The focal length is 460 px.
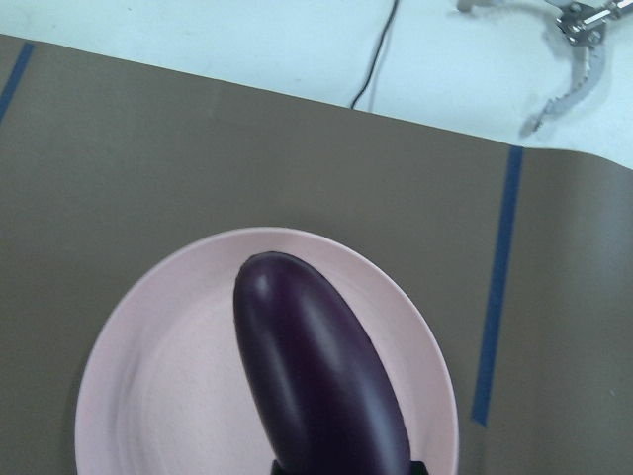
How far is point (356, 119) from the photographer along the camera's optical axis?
0.355 metres

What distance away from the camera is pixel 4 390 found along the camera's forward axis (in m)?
0.317

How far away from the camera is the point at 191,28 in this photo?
1.657ft

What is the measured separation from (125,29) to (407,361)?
0.466 meters

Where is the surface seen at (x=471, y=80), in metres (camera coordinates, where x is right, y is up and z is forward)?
(0.158, 0.163, 0.470)

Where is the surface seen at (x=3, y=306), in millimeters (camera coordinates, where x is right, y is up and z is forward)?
(-227, -48, 332)

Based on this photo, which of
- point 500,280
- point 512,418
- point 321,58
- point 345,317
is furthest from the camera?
point 321,58

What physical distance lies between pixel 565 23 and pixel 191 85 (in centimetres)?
38.5

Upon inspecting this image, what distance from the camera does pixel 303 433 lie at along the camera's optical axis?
4.92 inches

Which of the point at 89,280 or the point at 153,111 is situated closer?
the point at 89,280

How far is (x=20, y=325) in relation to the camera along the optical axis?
0.328 m

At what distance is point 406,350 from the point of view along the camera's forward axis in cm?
29.4

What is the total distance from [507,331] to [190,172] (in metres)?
0.255

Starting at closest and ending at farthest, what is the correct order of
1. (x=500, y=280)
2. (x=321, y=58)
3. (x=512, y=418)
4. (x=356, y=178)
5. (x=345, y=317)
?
(x=345, y=317), (x=512, y=418), (x=500, y=280), (x=356, y=178), (x=321, y=58)

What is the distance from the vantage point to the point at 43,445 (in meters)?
0.306

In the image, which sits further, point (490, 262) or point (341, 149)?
point (341, 149)

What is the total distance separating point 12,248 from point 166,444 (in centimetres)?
18.8

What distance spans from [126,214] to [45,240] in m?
0.062

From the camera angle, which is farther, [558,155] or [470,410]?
[558,155]

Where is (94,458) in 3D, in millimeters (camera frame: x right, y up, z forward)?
(-133, -131, 274)

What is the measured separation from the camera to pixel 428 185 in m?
0.339

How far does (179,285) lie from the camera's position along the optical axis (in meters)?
0.309

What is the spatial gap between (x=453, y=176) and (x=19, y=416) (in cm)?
34.8
